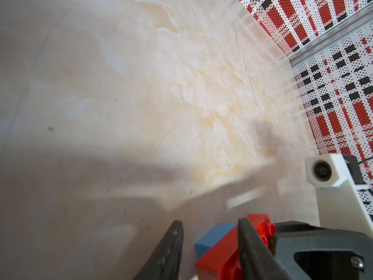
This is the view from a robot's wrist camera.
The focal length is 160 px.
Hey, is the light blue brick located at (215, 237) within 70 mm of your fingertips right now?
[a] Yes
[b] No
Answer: a
